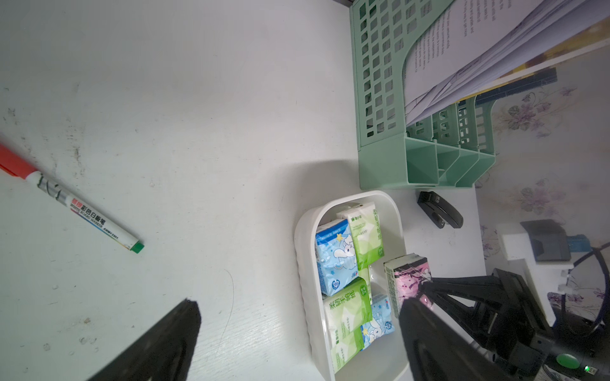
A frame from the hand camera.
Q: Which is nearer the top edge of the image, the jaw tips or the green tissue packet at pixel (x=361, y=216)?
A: the green tissue packet at pixel (x=361, y=216)
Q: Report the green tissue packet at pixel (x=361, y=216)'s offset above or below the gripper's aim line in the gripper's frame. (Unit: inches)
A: down 2.8 inches
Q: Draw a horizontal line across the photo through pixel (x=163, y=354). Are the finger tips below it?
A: no
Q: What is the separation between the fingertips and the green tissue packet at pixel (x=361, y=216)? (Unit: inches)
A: 8.1 inches
